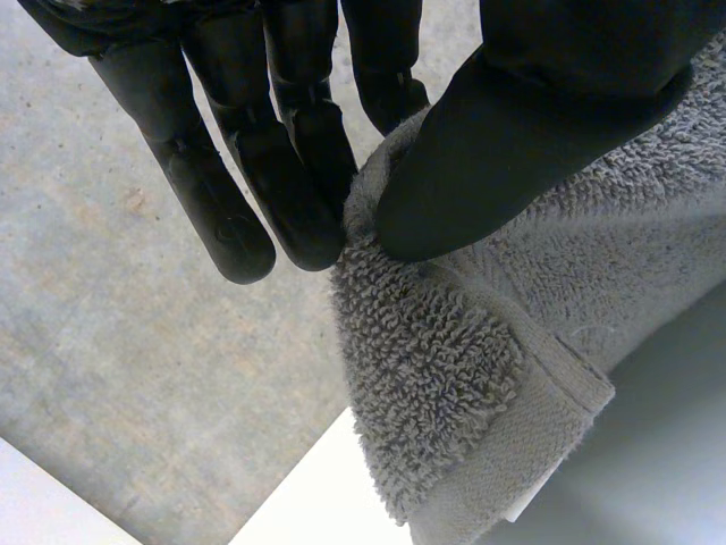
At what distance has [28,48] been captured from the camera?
56.0 centimetres

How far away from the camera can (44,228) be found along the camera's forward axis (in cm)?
56.4

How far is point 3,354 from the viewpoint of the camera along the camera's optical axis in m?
0.551

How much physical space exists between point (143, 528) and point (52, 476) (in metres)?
0.133

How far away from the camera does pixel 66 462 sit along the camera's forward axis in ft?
1.859

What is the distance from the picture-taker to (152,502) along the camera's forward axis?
591 mm

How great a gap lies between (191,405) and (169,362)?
66 mm

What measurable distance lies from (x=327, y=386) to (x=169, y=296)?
253 millimetres

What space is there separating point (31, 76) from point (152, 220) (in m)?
0.229

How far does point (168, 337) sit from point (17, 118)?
0.334 m

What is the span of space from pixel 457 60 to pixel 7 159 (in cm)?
64.9

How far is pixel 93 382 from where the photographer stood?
57.5cm

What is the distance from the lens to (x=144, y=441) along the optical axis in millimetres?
589

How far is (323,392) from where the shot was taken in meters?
0.649

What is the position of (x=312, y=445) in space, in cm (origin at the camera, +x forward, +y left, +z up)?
(64.2, 7.4, -24.5)

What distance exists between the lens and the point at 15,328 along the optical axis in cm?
55.5

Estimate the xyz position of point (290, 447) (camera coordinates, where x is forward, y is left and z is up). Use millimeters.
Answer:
(636, 105, -246)

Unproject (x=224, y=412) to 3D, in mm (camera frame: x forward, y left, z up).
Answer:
(615, 194, -189)
